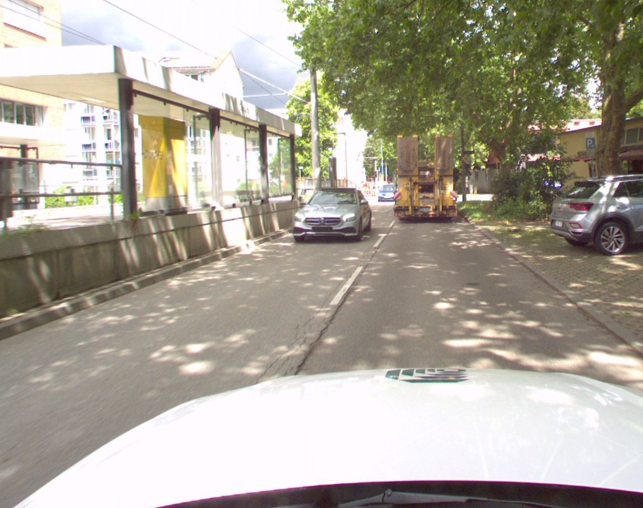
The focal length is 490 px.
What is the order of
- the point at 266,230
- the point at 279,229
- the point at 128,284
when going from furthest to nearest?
the point at 279,229, the point at 266,230, the point at 128,284

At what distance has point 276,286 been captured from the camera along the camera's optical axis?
8093mm

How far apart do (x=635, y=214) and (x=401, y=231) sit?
8571mm

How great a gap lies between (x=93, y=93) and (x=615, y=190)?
10.1 m

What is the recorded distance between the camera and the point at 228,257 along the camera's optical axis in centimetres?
1164

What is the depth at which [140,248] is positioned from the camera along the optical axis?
8994mm

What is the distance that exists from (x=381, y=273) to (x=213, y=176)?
528cm

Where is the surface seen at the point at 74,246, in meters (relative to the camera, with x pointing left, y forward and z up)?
(3.19, 7.46, 0.16)

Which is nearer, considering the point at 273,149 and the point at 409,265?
the point at 409,265

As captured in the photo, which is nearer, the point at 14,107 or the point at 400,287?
the point at 400,287

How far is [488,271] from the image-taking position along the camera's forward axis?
8.46 meters

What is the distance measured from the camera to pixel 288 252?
12.1 meters

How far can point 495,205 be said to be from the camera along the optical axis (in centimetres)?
2164

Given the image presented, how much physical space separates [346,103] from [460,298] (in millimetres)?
20820

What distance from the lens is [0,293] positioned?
251 inches

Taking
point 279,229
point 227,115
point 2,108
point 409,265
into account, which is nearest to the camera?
point 409,265

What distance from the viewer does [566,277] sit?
7485mm

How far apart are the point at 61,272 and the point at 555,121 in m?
27.7

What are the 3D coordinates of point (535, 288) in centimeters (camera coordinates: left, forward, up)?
(-318, 698, -53)

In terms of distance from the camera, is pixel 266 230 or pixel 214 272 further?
pixel 266 230

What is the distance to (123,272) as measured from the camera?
8524mm

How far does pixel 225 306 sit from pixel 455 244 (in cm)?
734

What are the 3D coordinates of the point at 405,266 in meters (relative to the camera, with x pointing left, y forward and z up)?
(-1.65, 9.39, -0.24)
